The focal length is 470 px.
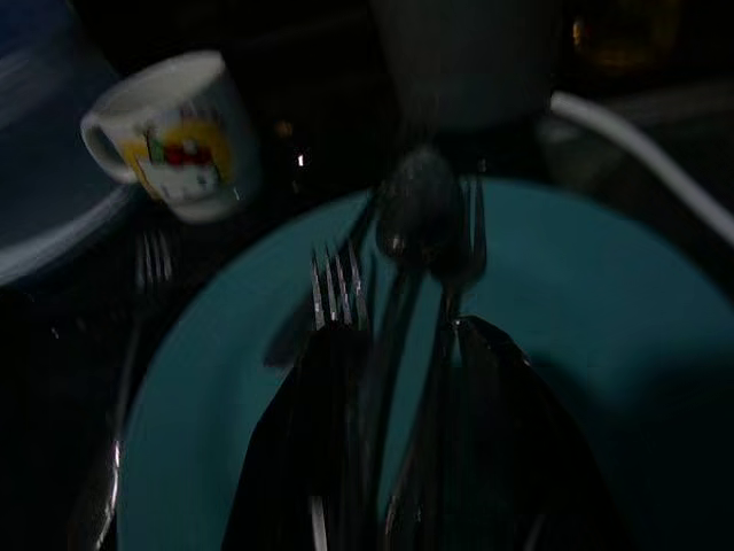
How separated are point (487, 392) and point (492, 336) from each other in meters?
0.013

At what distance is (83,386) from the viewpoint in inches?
9.26

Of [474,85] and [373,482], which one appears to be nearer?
[373,482]

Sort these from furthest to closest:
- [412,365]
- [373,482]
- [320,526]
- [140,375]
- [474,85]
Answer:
[474,85]
[140,375]
[412,365]
[373,482]
[320,526]

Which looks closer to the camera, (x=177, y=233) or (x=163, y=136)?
(x=163, y=136)

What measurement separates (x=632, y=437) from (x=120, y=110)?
0.310 metres

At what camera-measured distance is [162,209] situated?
0.330 metres

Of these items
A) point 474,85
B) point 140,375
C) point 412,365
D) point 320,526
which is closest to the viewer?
point 320,526

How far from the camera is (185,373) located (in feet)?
0.654

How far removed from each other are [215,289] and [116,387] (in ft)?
0.223

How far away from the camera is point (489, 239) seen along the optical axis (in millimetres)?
215

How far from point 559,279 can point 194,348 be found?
0.159 metres

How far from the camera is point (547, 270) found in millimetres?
195

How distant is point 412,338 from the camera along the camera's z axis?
0.192 meters

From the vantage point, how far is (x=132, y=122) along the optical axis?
0.257 m

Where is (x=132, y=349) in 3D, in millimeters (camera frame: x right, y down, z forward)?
(-124, 41, 242)

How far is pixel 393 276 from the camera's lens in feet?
0.707

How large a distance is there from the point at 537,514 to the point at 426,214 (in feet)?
0.548

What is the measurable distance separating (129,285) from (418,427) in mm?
209

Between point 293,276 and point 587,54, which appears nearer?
point 293,276

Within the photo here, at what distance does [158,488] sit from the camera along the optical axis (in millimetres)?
163

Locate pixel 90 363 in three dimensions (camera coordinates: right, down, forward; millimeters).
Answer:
(-149, 49, 245)

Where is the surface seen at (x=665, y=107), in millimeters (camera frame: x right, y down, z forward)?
(187, -104, 299)
